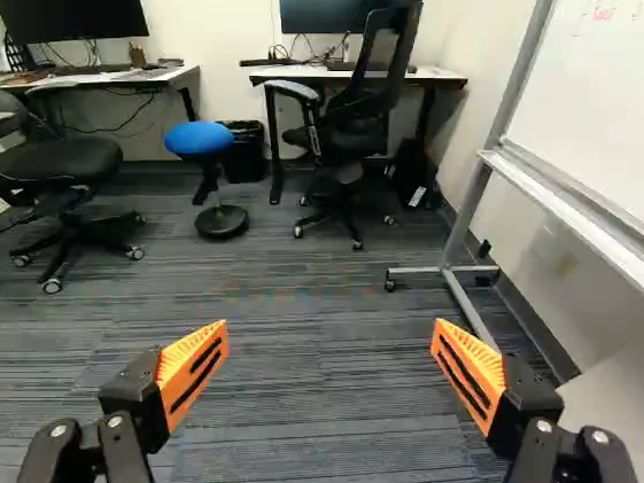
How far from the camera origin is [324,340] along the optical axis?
110.0cm

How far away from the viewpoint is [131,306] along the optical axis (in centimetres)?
122.5

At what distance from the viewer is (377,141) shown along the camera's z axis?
4.658ft

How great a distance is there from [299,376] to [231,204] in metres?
1.40

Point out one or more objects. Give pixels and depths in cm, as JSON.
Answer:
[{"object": "carpet", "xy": [292, 403], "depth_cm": 89.7}]

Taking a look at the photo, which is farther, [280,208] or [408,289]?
[280,208]

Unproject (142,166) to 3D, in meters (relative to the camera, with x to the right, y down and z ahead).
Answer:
(-1.525, -0.632, 2.372)

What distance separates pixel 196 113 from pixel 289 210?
3.488 feet

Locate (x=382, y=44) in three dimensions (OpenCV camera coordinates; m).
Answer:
(0.237, -0.768, 1.120)

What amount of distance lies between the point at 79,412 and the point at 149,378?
3.853 ft

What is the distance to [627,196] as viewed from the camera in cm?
53.3

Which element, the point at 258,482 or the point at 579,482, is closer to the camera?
the point at 579,482

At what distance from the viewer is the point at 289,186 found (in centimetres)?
224.5

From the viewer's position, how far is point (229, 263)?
58.19 inches

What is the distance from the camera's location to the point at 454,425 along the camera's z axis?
0.84 metres

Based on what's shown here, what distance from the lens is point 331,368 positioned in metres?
1.00

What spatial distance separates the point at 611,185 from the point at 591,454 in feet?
2.40
